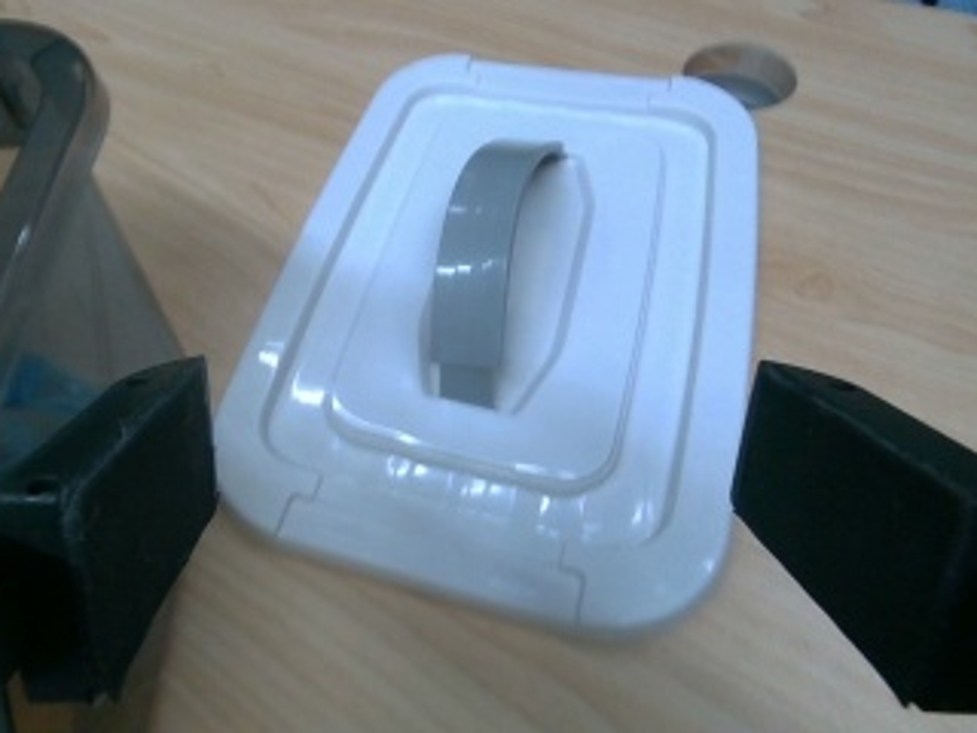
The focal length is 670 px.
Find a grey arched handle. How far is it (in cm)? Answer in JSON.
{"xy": [468, 285], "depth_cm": 21.2}
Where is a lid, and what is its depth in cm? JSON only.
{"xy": [477, 419], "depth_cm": 22.1}
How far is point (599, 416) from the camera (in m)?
0.220
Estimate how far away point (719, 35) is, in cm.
32.5
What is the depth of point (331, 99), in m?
0.328
